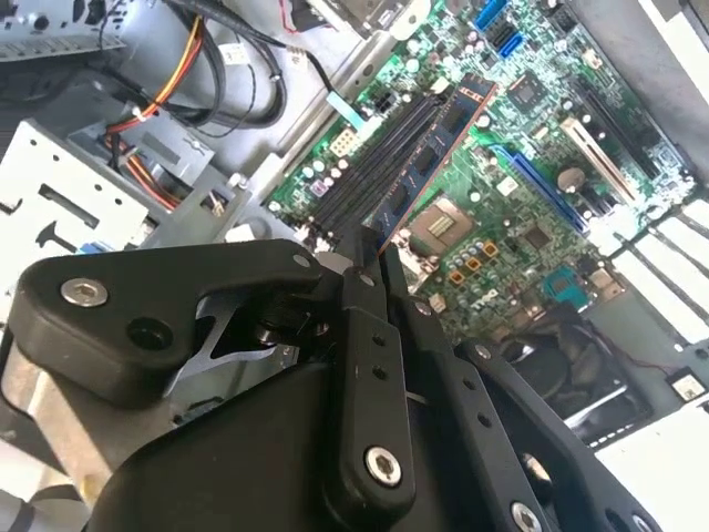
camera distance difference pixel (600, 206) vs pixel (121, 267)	0.26 m
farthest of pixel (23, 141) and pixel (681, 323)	Pixel (681, 323)
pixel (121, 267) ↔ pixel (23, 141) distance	0.16 m
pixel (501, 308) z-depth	0.40 m
